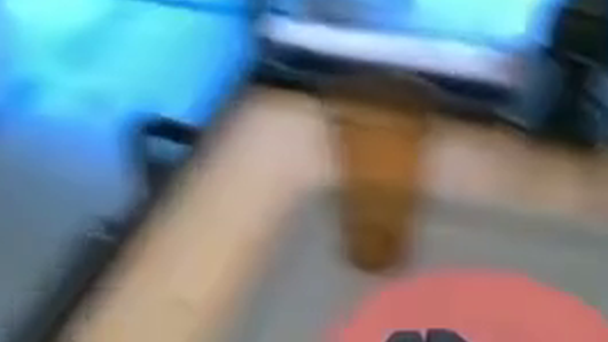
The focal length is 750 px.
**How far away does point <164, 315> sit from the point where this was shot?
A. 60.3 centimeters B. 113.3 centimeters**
A.

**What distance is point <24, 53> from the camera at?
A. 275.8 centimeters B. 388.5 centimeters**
A.

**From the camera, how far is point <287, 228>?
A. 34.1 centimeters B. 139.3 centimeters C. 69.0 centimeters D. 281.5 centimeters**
C.

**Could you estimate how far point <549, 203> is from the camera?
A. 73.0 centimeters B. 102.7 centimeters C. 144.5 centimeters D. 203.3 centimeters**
A.

